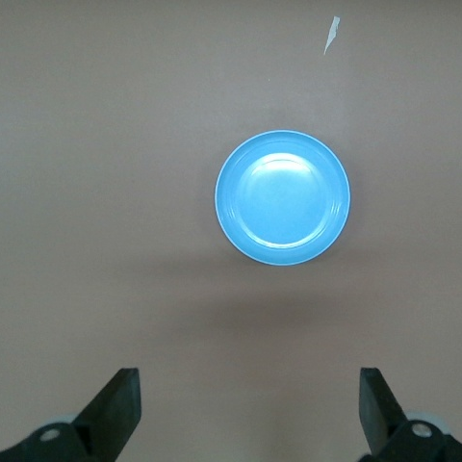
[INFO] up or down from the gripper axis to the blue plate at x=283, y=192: up
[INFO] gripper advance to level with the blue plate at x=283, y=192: 16.1 inches
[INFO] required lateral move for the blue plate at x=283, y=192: right
